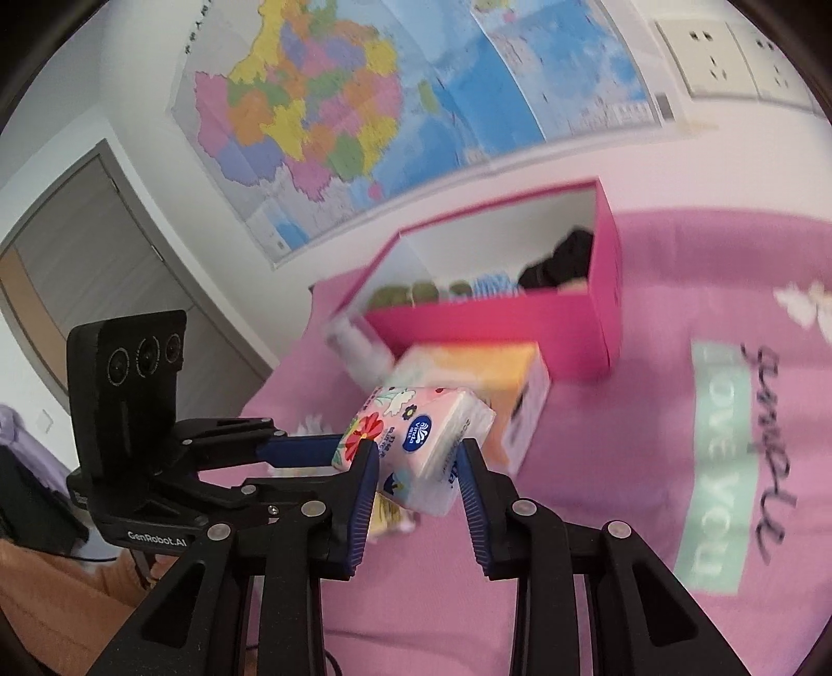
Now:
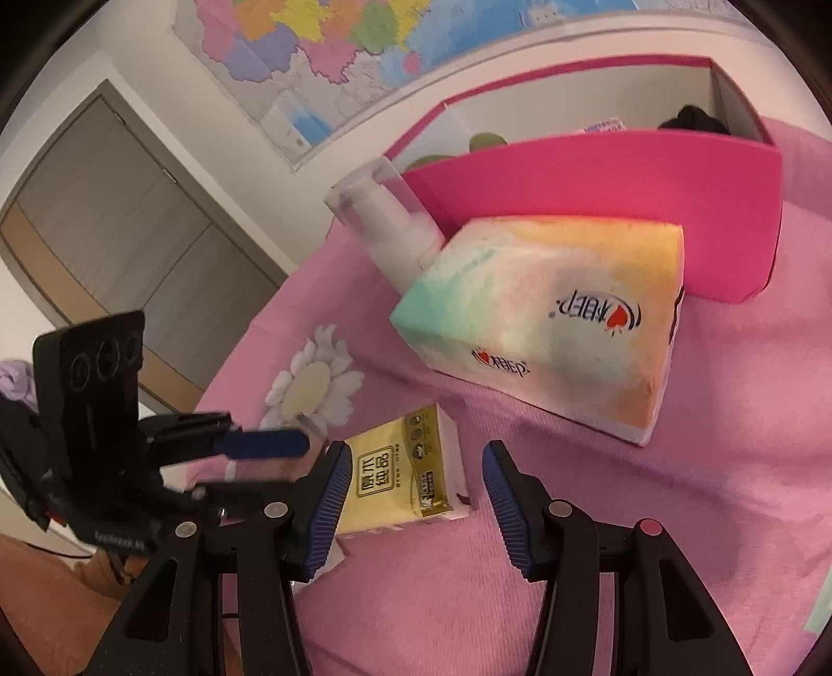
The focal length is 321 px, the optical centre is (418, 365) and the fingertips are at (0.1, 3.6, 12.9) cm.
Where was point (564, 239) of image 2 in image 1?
[461, 363]
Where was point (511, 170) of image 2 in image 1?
[438, 316]
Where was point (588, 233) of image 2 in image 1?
[475, 357]
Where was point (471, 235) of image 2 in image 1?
[410, 360]
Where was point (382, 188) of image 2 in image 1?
[355, 330]
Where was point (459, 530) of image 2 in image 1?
[411, 541]
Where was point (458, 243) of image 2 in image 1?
[402, 366]
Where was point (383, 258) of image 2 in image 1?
[355, 374]
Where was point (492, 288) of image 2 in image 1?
[419, 394]
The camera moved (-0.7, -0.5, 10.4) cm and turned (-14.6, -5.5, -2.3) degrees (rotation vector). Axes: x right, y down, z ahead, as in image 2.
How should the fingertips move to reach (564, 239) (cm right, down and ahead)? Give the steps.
In image 1: (461, 363)
Lens distortion: too large to triangulate
Depth by eye ≈ 11.8 cm
Right of the camera ≈ 6.2 cm
Down from the camera ≈ -5.3 cm
Offset = (right, down, depth) - fingertips = (6.2, -5.3, 11.8) - (0.1, 3.6, 12.9) = (6.1, -8.9, -1.1) cm
Would the fingertips close on that exact spot? no
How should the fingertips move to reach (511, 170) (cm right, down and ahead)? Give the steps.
In image 1: (438, 316)
Lens distortion: too large to triangulate
Depth by eye ≈ 12.9 cm
Right of the camera ≈ 4.5 cm
Down from the camera ≈ -9.4 cm
Offset = (right, down, depth) - fingertips = (4.5, -9.4, 12.9) - (0.1, 3.6, 12.9) = (4.4, -13.0, 0.0) cm
Would the fingertips close on that exact spot? no
